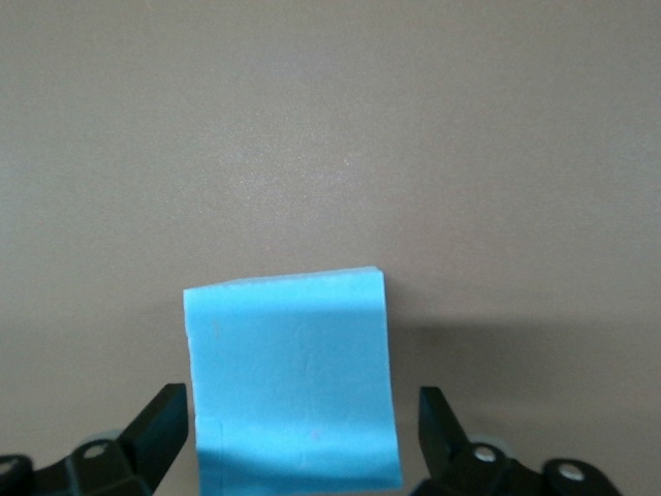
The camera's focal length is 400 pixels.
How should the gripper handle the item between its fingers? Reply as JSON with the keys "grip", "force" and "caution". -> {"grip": "close both fingers evenly on its left and right sides", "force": "gentle", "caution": "it looks soft or papery, so avoid crumpling it"}
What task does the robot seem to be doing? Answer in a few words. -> Probably picking up or placing an item
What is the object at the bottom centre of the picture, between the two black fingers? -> It is a light blue, soft-looking rectangular item that resembles a folded cloth or a pad of paper.
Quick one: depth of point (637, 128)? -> around 16.5cm
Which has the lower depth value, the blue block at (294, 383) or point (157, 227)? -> the blue block at (294, 383)
